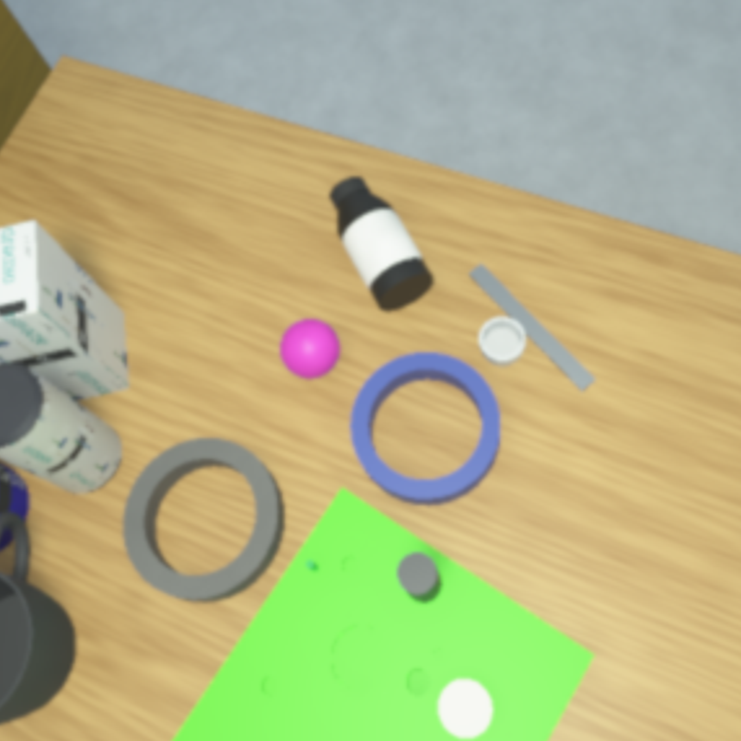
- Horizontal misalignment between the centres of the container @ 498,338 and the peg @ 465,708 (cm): 23.5 centimetres
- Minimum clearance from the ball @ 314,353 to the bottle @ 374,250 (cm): 3.5 centimetres
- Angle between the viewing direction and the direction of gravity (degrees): 20 deg
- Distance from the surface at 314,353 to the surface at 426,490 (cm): 11.9 centimetres
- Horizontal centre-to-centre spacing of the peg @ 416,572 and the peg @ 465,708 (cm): 7.5 centimetres
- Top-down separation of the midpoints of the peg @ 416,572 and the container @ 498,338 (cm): 17.2 centimetres
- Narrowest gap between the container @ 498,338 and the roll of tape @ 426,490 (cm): 1.5 centimetres
